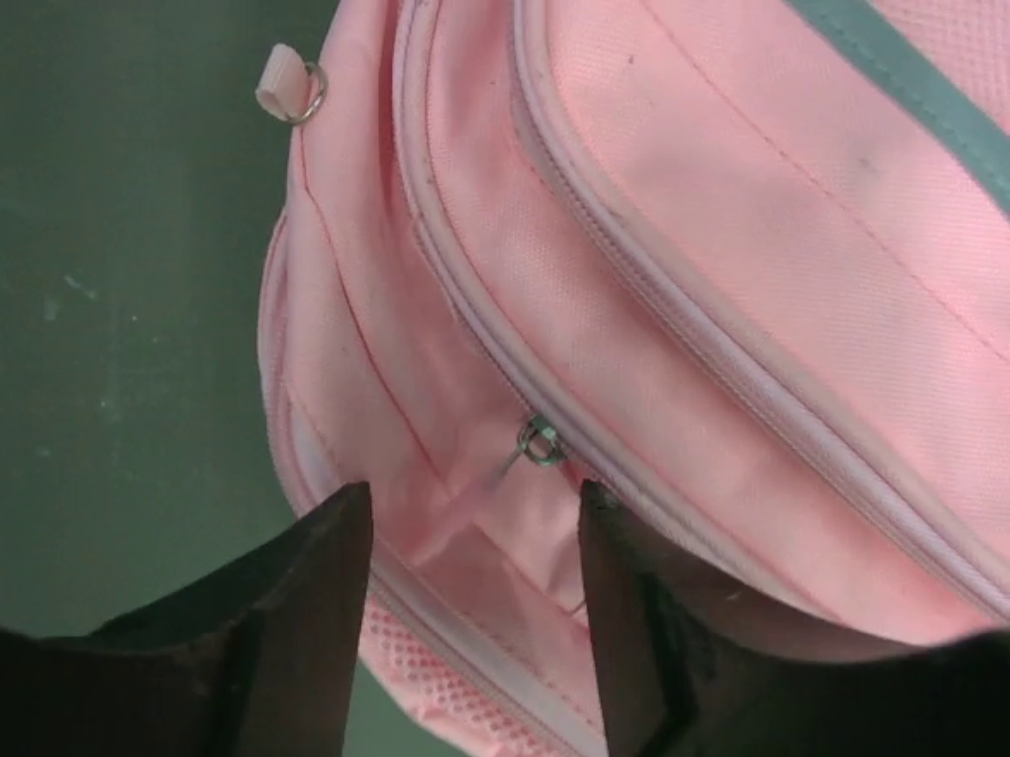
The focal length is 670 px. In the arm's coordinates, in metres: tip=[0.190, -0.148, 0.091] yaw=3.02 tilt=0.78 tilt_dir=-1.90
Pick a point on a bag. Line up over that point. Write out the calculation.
Bag: at (735, 258)
Going straight down, the gripper lands at: (462, 488)
Gap right in the image ≈ 0.062 m
Gap up in the image ≈ 0.053 m
Image right, in the arm's axes = (cos(yaw), sin(yaw)) = (cos(3.02), sin(3.02)) = (-0.993, 0.121)
Image up, in the arm's axes = (-sin(yaw), cos(yaw)) = (-0.121, -0.993)
Move = gap right * image right + gap up * image up = 0.062 * (-0.993, 0.121) + 0.053 * (-0.121, -0.993) = (-0.068, -0.045) m
Goal = tip + move = (0.190, -0.148) + (-0.068, -0.045) = (0.122, -0.193) m
Distance to move = sqrt((-0.068)^2 + (-0.045)^2) = 0.082 m
Lined up to begin with (within 0.02 m)? 0.082 >= 0.02, so no
